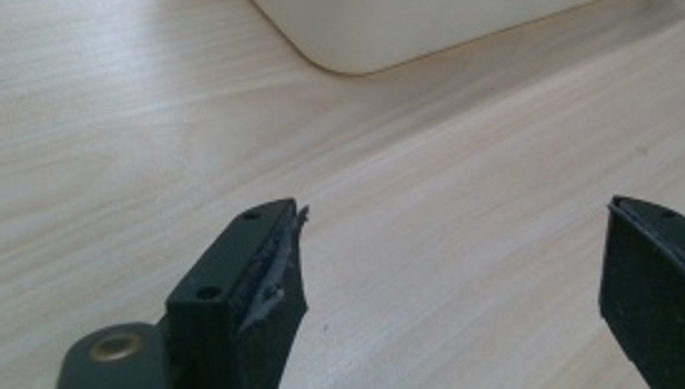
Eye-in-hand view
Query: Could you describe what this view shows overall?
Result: Two dark gripper fingers reach in from the bottom of the view, spread apart over a pale surface with a wood-grain look. At the top, part of a smooth, cream-coloured object with a rounded corner is visible, and the rest of it is cut off by the edge of the photo.
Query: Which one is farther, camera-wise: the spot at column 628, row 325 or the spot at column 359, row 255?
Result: spot at column 359, row 255
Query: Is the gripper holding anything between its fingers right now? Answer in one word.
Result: No
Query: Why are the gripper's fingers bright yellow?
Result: The gripper's fingers are actually black or very dark, not bright yellow.
